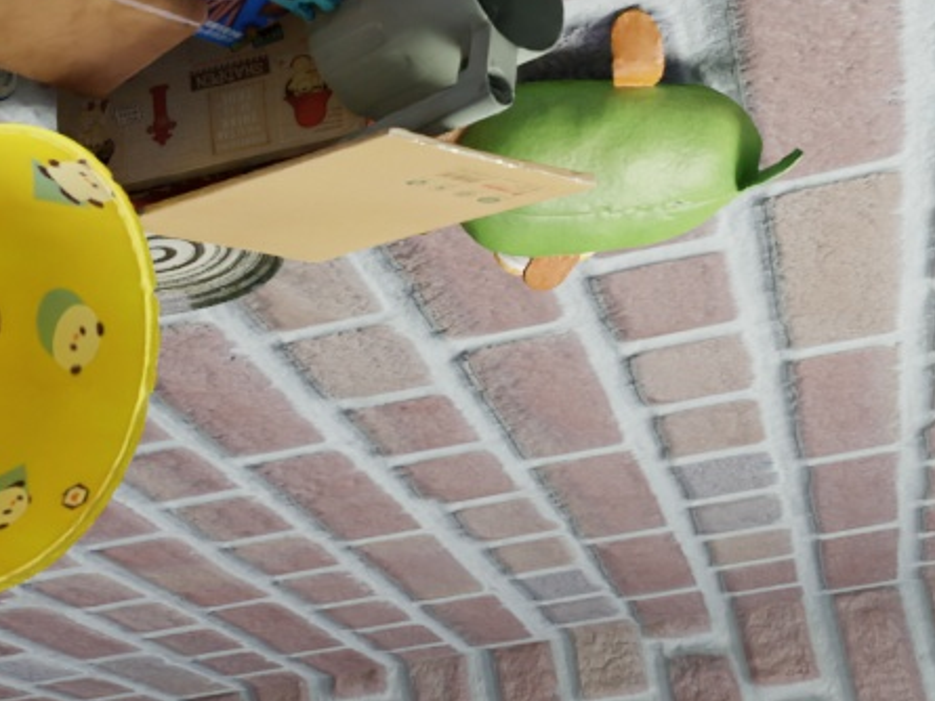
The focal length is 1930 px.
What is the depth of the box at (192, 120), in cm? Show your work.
Edges: (56, 129), (309, 50)
True span ≈ 14.4 cm
Span in the image = √((309 - 56)² + (129 - 50)²) = 265 px
Depth = focal length · true span / span in the image = 1930 · 14.4 / 265 = 104.9 cm
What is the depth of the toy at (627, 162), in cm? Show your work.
Edges: (497, 259), (722, 92)
True span ≈ 16.5 cm
Span in the image = √((722 - 497)² + (259 - 92)²) = 280 px
Depth = focal length · true span / span in the image = 1930 · 16.5 / 280 = 113.7 cm
